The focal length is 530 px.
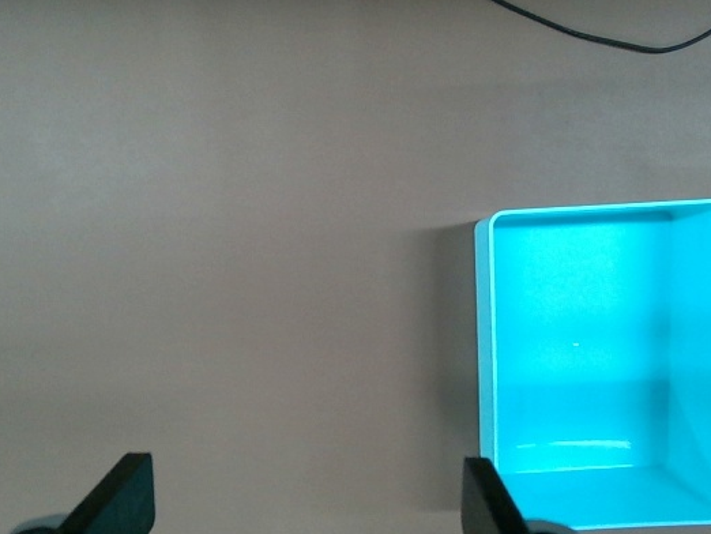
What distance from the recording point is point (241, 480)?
2.032ft

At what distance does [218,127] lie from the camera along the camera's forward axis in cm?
57.8

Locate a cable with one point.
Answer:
(568, 32)

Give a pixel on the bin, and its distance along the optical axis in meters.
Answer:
(591, 354), 0.608 meters

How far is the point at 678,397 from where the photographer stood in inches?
23.65

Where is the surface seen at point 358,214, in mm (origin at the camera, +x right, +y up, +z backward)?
(4, 58, -590)

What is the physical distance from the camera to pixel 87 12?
1.851 feet

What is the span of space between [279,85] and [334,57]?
0.066 meters

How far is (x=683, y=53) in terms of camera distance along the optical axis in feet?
1.890

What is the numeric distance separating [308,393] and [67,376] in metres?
0.282

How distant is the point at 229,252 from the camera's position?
592mm

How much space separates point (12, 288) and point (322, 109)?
0.407 m

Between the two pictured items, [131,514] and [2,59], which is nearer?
[131,514]

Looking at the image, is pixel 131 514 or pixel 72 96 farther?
pixel 72 96

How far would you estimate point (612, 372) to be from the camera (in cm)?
61.1

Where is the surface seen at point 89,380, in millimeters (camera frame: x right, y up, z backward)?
(-311, -133, -605)

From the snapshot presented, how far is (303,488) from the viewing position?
62.1 centimetres

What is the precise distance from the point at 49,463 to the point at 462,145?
0.608 metres
